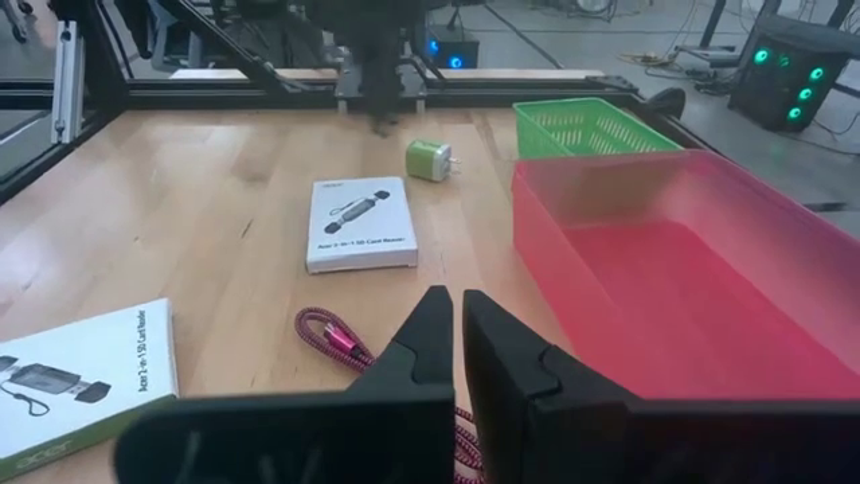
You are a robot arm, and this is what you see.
Estimate the camera's range to the pink bin @ (672, 269). In centimetres, please. Tell me briefly.
Answer:
34.8 centimeters, roughly.
the small green cube @ (430, 159), width
In centimetres, please. Tell me briefly.
Answer:
4.7 centimeters, roughly.
